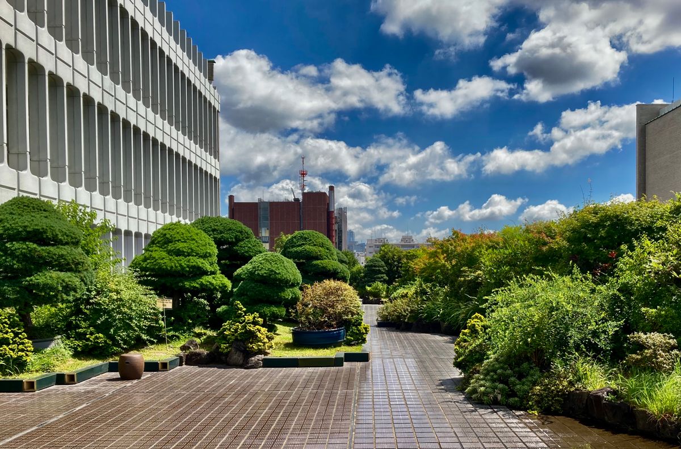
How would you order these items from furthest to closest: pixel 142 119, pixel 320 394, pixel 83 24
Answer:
pixel 142 119 > pixel 83 24 > pixel 320 394

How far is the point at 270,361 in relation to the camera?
1105 cm

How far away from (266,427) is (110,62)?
18.3 m

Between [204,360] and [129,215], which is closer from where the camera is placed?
[204,360]

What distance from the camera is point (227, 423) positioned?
674cm

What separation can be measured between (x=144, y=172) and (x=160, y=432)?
62.9 ft

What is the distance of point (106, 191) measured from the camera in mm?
19312

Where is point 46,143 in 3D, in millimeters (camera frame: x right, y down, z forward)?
(-9109, -2517, 14875)

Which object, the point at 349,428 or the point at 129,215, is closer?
the point at 349,428

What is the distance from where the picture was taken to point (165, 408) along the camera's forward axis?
7.59 metres

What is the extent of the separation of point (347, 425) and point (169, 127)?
22.7m

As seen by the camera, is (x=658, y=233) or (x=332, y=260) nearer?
(x=658, y=233)

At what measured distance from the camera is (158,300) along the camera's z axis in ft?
47.6

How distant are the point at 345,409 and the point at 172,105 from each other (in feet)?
74.8

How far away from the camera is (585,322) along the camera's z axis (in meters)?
7.69

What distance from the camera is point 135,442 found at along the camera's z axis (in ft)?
19.8

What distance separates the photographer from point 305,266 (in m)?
20.4

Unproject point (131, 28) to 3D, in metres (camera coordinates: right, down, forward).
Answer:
(-9.52, -8.94, 21.89)

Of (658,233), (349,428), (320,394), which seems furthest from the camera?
(658,233)

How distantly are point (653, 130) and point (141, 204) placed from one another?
47.0m

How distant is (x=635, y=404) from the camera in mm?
6129

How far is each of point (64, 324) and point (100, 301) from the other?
1.02m

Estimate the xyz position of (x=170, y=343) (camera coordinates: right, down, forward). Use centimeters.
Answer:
(-456, 318, 1286)
